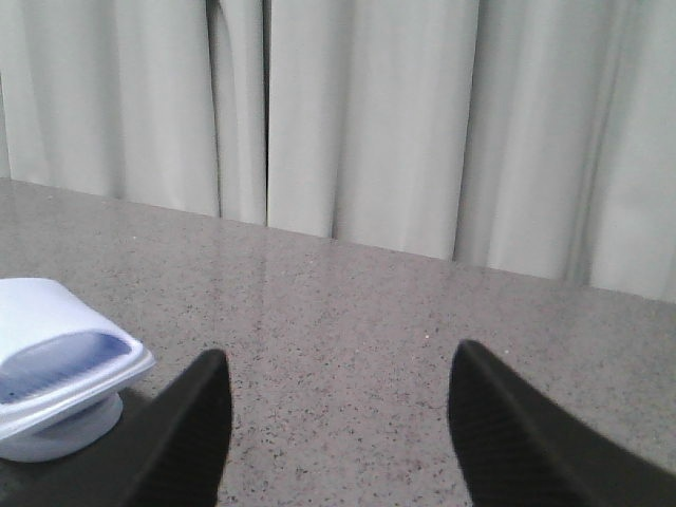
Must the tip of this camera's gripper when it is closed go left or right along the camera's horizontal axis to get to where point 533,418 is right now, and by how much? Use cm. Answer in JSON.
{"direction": "right", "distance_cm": 2.9}

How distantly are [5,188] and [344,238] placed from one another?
52.7cm

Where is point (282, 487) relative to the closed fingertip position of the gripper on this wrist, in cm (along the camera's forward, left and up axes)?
(20.2, 3.7, -11.8)

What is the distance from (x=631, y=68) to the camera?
0.58m

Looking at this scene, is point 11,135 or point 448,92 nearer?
point 448,92

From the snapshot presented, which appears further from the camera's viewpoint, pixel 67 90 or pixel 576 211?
pixel 67 90

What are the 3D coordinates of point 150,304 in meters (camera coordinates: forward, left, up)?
(0.509, 0.188, -0.061)

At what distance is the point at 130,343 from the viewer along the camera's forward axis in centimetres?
32.5

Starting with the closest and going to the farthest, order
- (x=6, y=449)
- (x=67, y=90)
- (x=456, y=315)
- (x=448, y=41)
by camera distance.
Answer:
(x=6, y=449) → (x=456, y=315) → (x=448, y=41) → (x=67, y=90)

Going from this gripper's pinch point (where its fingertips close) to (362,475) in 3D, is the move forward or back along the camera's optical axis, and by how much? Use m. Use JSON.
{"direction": "forward", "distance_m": 0.217}

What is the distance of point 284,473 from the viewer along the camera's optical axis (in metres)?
0.33

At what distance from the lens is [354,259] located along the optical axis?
665 mm

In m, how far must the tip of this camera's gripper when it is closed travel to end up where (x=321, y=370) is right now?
0.33

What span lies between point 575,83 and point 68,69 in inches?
26.58

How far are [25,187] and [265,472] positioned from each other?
69.5cm

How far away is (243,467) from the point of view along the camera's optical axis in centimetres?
33.2

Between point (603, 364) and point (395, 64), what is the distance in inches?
16.33

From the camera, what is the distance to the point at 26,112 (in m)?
0.78

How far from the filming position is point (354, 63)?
2.208ft

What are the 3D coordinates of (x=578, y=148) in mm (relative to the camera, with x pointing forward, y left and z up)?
(615, -279, 111)

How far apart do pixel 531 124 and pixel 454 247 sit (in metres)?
0.18

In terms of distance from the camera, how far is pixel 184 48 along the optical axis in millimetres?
695

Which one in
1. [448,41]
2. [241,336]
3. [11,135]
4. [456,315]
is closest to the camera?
[241,336]

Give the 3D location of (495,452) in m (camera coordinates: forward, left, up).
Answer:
(0.092, -0.027, -0.037)

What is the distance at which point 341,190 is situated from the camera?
72.2cm

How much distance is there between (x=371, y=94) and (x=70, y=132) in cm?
45.7

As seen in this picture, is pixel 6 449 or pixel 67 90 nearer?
pixel 6 449
